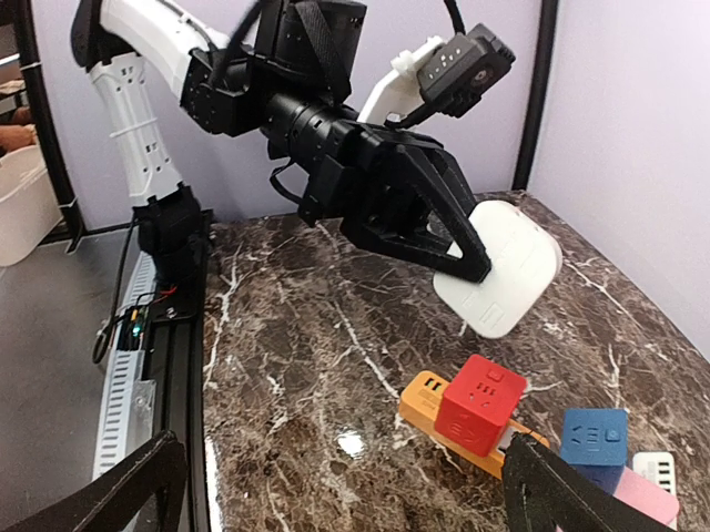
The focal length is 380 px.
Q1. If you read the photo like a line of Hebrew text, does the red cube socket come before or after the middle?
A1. Before.

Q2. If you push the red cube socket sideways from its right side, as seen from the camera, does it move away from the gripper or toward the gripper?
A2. Toward the gripper.

